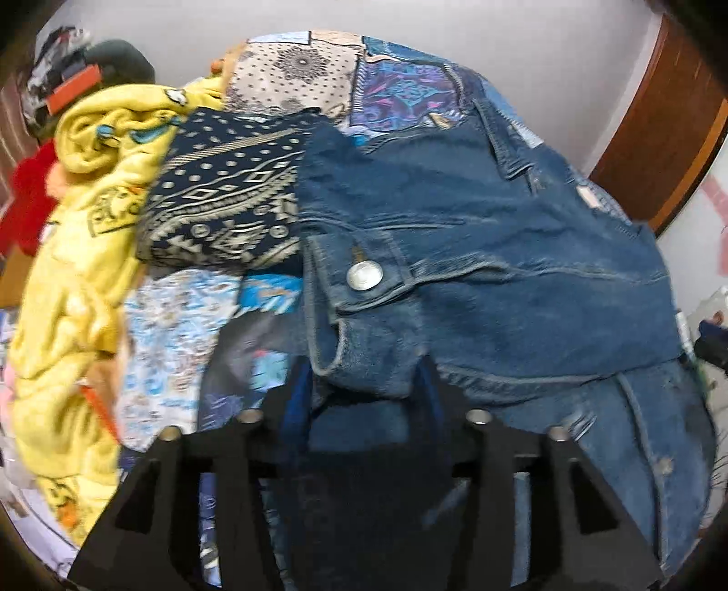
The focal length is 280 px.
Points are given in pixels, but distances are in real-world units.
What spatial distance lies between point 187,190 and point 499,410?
284 mm

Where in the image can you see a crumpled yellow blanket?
[78, 255]

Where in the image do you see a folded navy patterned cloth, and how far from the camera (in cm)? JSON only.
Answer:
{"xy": [219, 205], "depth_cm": 20.8}

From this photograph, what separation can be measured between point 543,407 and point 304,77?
0.56m

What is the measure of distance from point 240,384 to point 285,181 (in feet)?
0.60

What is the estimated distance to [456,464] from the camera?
6.2cm

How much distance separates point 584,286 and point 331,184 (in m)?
0.23

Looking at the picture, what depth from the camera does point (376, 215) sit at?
195 millimetres

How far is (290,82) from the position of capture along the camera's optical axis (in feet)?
1.22

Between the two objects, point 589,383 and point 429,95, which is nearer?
point 589,383

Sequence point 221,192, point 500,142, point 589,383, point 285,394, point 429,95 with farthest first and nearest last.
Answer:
point 429,95 > point 500,142 > point 221,192 > point 589,383 > point 285,394

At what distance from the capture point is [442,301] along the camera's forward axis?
0.16m

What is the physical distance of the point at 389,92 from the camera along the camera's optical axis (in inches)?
16.13

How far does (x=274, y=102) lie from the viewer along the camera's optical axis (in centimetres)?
36.5

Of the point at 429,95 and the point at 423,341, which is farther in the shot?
the point at 429,95

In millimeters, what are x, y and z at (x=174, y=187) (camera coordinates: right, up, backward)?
(-172, 97, -195)

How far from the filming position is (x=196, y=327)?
189 millimetres

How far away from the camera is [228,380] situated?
0.17m

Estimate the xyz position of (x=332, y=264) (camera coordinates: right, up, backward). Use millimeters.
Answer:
(-19, 18, -163)
